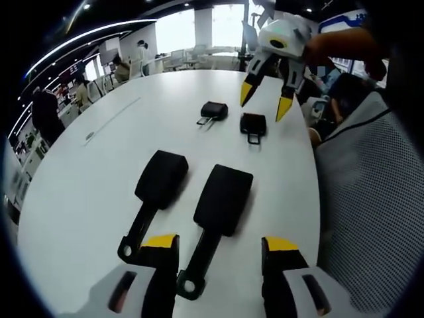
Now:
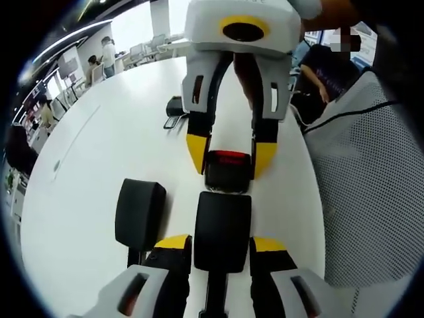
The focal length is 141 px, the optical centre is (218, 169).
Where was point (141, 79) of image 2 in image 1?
[180, 83]
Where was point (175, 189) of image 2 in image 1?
[197, 168]
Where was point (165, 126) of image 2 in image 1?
[198, 122]
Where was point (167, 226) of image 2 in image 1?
[182, 195]
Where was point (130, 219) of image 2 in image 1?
[153, 179]
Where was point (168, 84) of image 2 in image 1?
[205, 91]
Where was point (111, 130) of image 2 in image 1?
[150, 118]
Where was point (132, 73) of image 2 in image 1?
[173, 76]
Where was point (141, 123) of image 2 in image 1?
[177, 117]
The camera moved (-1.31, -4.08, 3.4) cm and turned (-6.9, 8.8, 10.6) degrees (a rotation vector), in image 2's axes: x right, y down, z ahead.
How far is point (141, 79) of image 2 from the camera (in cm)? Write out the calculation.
Match in image 1: (180, 83)
Lens distortion: too large to triangulate
Depth by eye ≈ 35.7 cm
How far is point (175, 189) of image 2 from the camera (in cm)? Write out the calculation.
Match in image 1: (197, 168)
Lens distortion: small
Corrected for the turn = (197, 168) rotated by (6.9, -8.8, -10.6) degrees = (173, 157)
Disparity in y = 157 - 189 = -32 px
Pixels from centre = 157 - 169 = -12 px
Depth = (focal length * move down - pixels from centre * move ahead) / disparity = (141 * (-4.08) - (-12) * 3.4) / (-32) = (-575.28 - (-40.8)) / (-32) = -534.48 / (-32) = 16.7 cm
